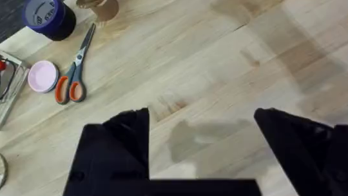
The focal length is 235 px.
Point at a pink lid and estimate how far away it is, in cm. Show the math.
Position in the image: (43, 76)
Edges: (36, 90), (50, 62)
Apparent size = sqrt((50 - 36)^2 + (90 - 62)^2) = 31 px
True size: about 7.8 cm
Distance from the camera = focal length * true size / apparent size = 235 * 7.8 / 31 = 59.1 cm
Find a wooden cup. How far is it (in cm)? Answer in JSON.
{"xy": [100, 4], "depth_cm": 51.9}
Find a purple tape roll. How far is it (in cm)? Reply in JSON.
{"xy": [48, 13], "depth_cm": 56.2}
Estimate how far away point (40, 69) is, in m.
0.582
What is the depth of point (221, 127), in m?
0.460
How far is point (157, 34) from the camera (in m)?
0.533
